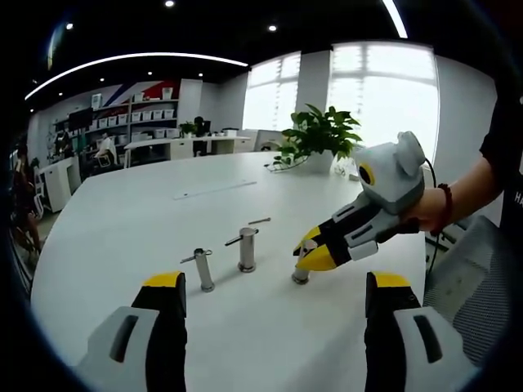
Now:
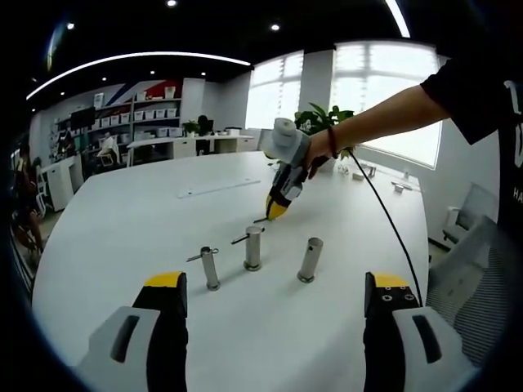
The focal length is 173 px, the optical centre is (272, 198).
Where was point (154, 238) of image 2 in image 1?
[149, 240]
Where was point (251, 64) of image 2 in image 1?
[248, 65]
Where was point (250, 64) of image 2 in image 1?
[247, 65]
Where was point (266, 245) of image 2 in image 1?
[261, 247]
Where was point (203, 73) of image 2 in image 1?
[200, 74]
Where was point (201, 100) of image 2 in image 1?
[198, 101]
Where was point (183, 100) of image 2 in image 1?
[180, 100]
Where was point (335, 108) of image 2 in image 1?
[331, 108]
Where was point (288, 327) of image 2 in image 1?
[282, 328]
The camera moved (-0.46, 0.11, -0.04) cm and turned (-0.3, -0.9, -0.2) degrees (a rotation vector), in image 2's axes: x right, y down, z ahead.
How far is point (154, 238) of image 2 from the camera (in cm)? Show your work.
Match in image 1: (149, 240)
Lens distortion: too large to triangulate
Depth by eye: about 25.8 cm
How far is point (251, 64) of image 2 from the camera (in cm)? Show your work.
Match in image 1: (248, 65)
Lens distortion: too large to triangulate
Depth by eye: about 347.7 cm
